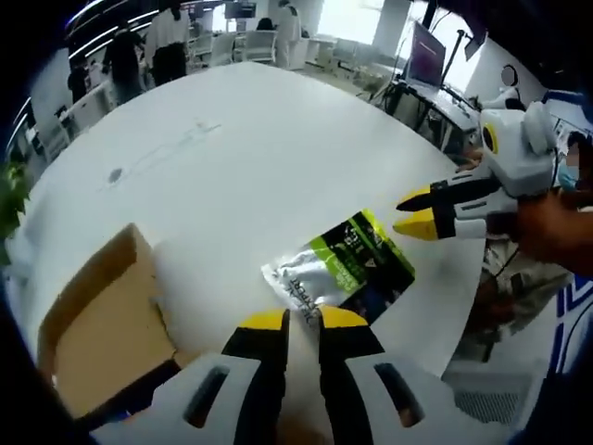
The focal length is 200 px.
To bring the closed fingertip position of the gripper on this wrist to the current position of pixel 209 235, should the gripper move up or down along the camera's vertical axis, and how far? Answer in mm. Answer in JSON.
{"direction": "up", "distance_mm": 33}

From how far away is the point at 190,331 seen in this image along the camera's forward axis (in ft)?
0.504

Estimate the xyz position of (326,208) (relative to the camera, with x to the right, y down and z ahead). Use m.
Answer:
(0.031, -0.018, 0.264)

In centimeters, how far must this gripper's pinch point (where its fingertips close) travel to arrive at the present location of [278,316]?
3.3

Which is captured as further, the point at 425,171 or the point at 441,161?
the point at 441,161

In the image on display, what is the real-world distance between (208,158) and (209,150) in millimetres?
20

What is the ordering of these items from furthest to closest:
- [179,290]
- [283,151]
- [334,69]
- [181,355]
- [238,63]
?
[334,69]
[238,63]
[283,151]
[179,290]
[181,355]

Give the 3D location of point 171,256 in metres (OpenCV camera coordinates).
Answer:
(-0.158, 0.042, 0.193)

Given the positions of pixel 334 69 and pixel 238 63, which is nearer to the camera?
pixel 238 63

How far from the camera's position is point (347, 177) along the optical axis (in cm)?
30.5

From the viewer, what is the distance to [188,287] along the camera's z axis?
179mm

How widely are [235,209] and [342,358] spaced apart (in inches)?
8.61

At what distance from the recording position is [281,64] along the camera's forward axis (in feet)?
8.061

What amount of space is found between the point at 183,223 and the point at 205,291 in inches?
3.74

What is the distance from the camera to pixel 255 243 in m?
0.221

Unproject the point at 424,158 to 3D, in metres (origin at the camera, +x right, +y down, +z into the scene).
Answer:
(0.298, -0.156, 0.399)

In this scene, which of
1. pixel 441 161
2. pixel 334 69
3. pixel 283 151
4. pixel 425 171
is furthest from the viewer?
pixel 334 69

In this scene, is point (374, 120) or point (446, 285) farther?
point (374, 120)

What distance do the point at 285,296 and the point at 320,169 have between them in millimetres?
201

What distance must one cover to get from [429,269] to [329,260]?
0.505ft

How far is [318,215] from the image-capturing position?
25.5 cm

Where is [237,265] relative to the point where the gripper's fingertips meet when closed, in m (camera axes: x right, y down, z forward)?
(-0.071, -0.002, 0.079)

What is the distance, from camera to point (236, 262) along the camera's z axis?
20.5 centimetres

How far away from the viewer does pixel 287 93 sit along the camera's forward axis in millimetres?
478

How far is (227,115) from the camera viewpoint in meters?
0.372

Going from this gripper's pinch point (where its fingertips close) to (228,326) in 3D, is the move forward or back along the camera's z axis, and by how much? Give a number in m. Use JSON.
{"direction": "forward", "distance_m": 0.042}

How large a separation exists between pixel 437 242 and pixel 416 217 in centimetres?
14.8
